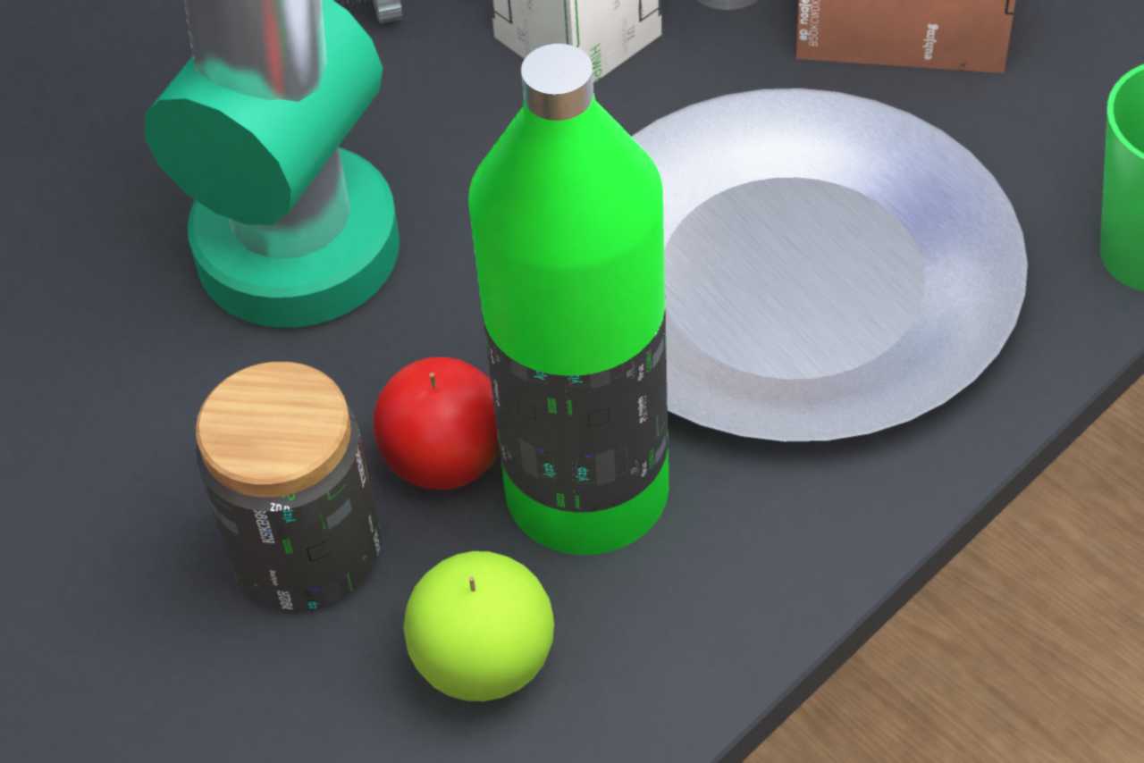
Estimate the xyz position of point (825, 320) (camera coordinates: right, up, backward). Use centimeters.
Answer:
(14.3, 3.4, -121.4)

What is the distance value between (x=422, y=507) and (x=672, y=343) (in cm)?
17.0

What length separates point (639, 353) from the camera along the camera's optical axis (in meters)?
1.015

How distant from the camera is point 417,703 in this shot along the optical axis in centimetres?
108.3

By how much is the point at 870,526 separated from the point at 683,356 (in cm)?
14.6

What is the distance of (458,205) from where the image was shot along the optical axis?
4.215ft

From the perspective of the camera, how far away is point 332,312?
4.023 feet

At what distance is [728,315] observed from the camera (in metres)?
1.219

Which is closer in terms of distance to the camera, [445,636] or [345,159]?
[445,636]

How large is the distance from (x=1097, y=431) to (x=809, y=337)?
3.264 ft

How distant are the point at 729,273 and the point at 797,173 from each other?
0.286ft

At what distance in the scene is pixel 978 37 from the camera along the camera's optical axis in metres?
1.309

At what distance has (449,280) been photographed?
1.250 metres

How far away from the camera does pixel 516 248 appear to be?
0.949 meters

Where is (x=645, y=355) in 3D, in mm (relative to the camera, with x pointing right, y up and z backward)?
(35, 12, -1022)

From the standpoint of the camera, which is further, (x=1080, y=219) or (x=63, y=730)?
(x=1080, y=219)

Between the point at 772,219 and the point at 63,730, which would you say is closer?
the point at 63,730
